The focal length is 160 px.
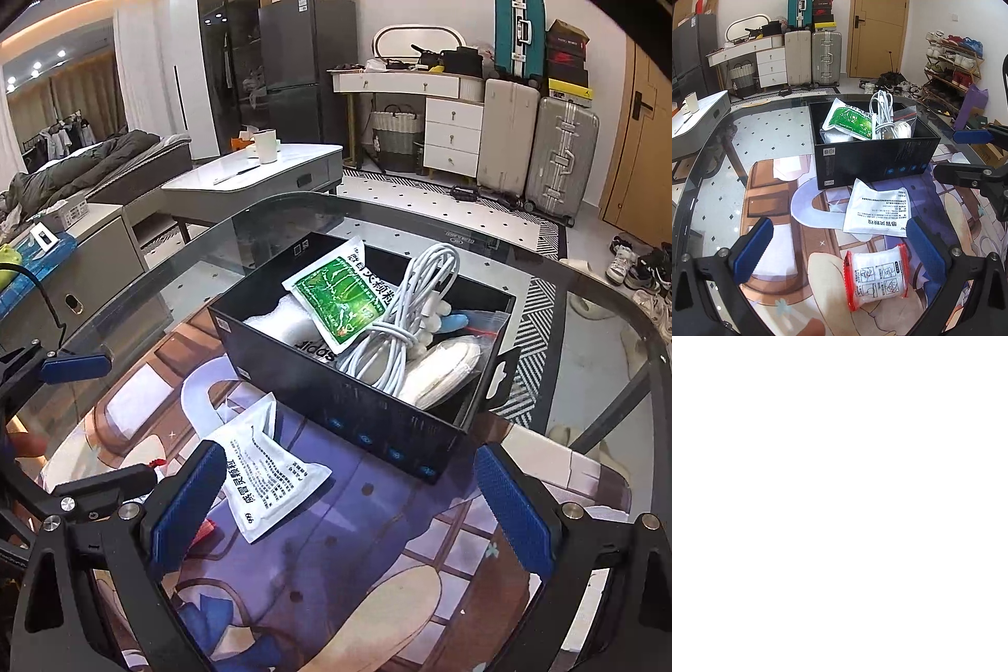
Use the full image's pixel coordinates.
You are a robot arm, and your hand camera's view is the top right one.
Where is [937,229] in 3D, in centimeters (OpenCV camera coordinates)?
(12.9, 8.0, 16.9)

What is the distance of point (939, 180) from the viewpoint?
0.362ft

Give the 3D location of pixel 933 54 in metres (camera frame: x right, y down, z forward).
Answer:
(0.971, -1.204, 1.124)

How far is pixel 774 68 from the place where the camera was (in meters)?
1.45

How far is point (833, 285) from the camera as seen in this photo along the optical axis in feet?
0.41

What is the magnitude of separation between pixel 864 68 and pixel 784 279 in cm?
256.9

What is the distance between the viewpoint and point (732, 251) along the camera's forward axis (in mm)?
59

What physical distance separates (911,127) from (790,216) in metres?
0.22

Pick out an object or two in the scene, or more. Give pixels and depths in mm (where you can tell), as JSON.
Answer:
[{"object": "white sachet", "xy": [877, 209], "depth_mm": 175}, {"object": "green sachet", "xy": [849, 121], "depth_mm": 213}, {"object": "low grey cabinet", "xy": [688, 124]}, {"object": "shoe rack", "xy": [952, 67], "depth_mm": 1089}, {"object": "black box", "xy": [875, 162], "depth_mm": 192}, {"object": "coiled white cable", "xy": [881, 113]}]

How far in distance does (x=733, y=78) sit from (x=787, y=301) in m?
2.23

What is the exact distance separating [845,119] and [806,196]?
0.380ft

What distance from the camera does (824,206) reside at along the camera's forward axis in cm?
19.0

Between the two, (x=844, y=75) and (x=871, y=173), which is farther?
(x=844, y=75)

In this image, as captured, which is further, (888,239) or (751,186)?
(751,186)

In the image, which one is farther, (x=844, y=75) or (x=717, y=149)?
(x=844, y=75)

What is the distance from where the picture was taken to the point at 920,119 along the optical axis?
0.731ft

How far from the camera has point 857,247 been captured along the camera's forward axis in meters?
0.16

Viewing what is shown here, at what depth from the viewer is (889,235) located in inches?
6.42
